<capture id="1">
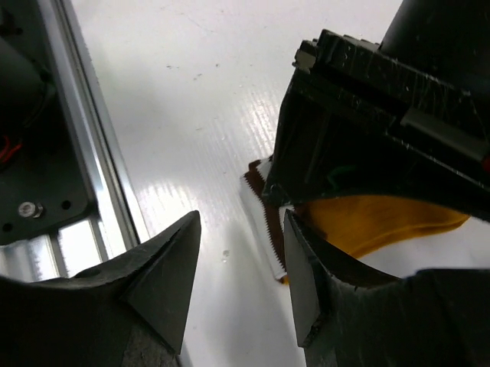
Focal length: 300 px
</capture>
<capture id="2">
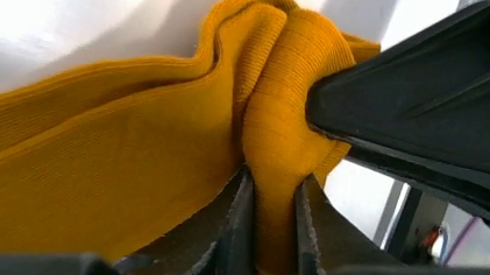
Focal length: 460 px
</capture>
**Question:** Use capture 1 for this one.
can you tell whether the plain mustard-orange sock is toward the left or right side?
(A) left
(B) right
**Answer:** B

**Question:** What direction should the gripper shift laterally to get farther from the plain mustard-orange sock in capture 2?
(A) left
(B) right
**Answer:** B

